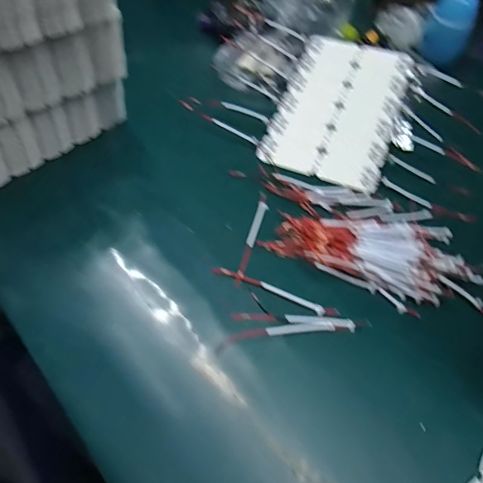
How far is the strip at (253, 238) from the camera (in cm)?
51.9
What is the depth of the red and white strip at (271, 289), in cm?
47.1
